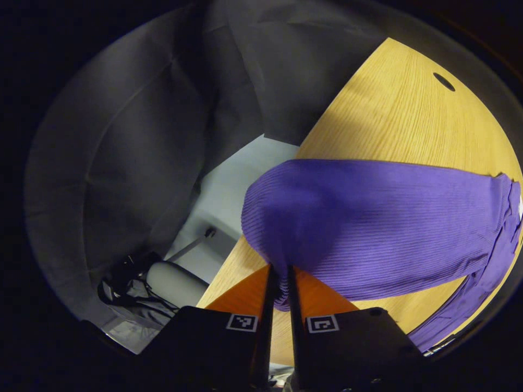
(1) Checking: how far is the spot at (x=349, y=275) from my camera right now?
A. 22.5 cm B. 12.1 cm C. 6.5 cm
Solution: B. 12.1 cm
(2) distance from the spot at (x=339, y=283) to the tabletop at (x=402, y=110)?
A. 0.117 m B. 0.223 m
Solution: B. 0.223 m
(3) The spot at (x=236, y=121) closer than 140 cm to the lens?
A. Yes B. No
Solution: A. Yes
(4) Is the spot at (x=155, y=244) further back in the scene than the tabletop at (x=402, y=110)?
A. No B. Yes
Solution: B. Yes
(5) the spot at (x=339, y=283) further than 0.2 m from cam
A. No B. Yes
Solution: A. No
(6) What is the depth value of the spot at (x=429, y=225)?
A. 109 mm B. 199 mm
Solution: A. 109 mm
